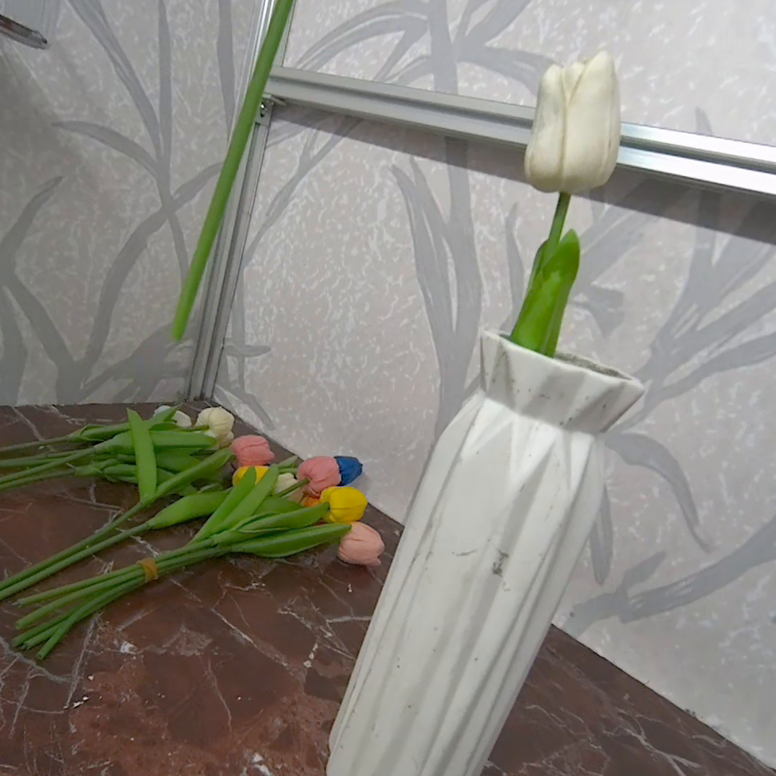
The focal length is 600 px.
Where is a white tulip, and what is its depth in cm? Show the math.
Position in the image: (569, 156)
Opposite edges: (534, 118), (619, 125)
Size in pixels = √((619 - 534)² + (125 - 118)²) = 85 px
True size ≈ 3.0 cm
Distance = focal length · true size / size in pixels = 600 · 3.0 / 85 = 21.2 cm
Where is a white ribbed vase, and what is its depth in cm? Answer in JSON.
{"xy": [509, 491], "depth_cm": 25.0}
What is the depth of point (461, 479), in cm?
26.2
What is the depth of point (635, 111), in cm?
53.0
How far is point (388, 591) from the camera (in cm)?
30.5
